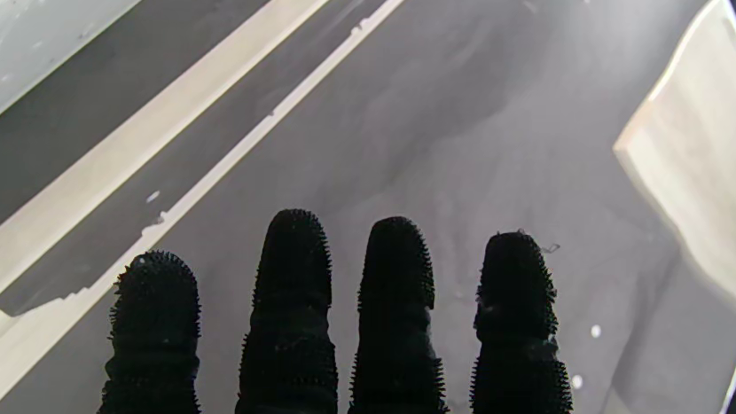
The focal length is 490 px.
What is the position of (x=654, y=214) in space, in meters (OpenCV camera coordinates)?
(0.530, 0.013, 0.877)

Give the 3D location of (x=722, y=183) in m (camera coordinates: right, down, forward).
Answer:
(0.752, -0.051, 1.004)

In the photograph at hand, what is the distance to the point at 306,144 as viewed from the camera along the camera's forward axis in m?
0.564

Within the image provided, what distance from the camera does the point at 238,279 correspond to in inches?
20.14

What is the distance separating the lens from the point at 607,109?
835 millimetres

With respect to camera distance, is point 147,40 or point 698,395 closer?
point 147,40

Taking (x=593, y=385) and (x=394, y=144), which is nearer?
(x=394, y=144)

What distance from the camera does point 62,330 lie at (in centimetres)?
42.8

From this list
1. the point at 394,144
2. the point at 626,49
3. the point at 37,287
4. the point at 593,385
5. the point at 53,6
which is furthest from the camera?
the point at 626,49

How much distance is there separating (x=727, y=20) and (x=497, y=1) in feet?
2.329

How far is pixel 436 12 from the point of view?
0.672 metres

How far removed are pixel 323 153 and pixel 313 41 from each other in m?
0.131

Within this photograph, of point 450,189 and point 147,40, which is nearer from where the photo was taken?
point 147,40

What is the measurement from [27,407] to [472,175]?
1.823 feet

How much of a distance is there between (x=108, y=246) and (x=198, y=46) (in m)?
0.219

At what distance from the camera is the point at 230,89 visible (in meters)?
0.524

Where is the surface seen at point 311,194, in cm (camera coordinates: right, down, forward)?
(-6.4, -1.3, 56.1)

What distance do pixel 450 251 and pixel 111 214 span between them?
403 mm

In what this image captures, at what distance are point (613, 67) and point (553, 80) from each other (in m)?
0.164

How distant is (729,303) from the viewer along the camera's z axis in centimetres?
98.1

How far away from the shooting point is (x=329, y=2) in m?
0.591

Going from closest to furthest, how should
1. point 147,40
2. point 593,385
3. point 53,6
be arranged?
point 53,6 < point 147,40 < point 593,385

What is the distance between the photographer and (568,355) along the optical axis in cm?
73.6
